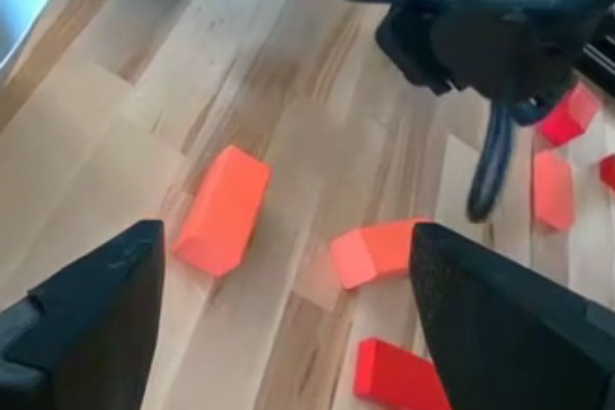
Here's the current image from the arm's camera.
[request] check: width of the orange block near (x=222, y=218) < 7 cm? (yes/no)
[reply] Yes
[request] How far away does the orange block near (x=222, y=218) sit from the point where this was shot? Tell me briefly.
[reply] 30.9 cm from the camera.
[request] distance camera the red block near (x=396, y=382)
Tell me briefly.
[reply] About 33.0 cm.
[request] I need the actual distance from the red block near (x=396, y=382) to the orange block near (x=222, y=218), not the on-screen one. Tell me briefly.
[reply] Just about 13.4 cm.
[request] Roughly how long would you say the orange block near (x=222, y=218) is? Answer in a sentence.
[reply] I make the orange block near (x=222, y=218) about 6.5 cm.
